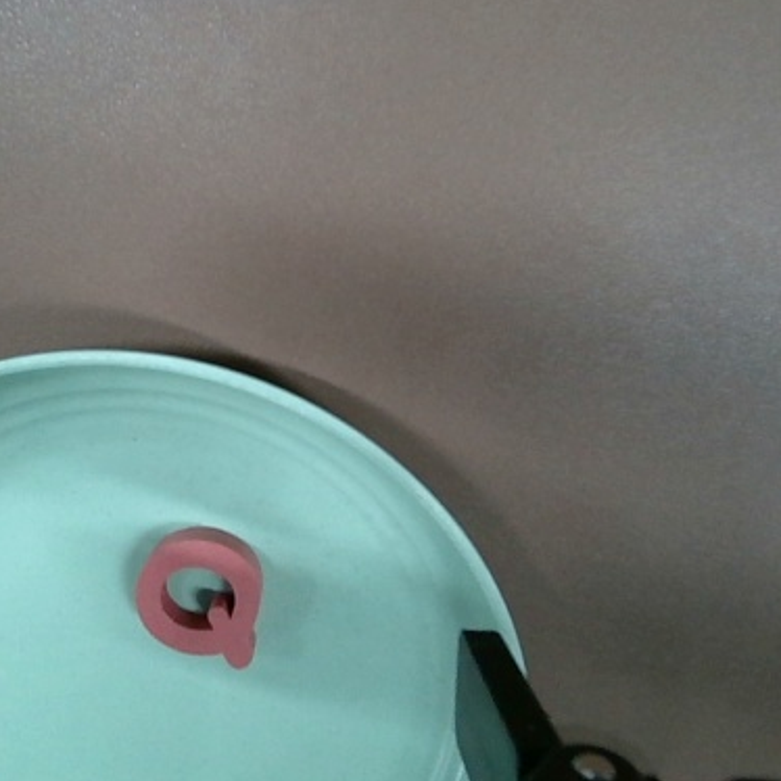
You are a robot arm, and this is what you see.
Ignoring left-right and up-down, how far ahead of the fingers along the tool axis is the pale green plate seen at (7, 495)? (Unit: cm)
4.8 cm

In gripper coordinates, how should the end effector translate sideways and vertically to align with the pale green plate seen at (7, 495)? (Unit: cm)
Left by 5.8 cm, then up by 2.4 cm

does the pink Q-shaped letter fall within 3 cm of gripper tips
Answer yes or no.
No

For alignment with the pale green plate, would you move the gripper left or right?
Left

